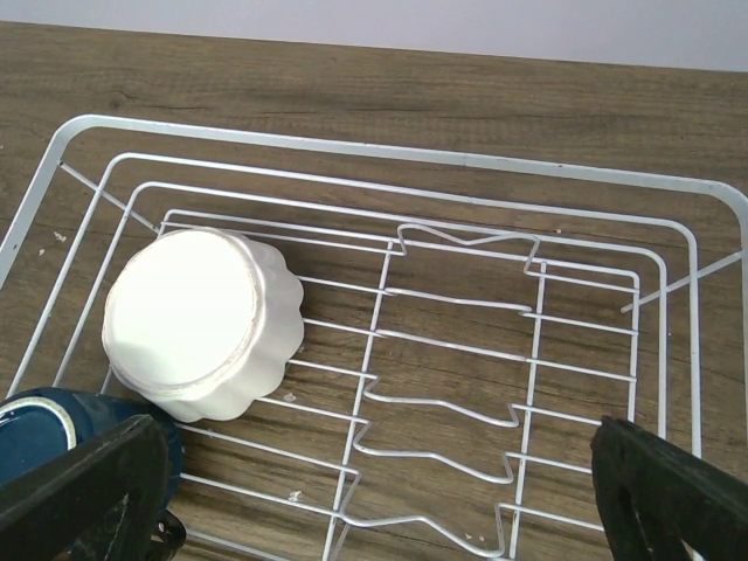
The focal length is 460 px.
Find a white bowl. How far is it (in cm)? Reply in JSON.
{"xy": [203, 330], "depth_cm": 29.0}
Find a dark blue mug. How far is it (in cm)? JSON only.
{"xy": [44, 421], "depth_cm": 24.0}
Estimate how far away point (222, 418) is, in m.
0.31
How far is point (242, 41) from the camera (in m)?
0.46
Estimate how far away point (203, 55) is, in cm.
45.5
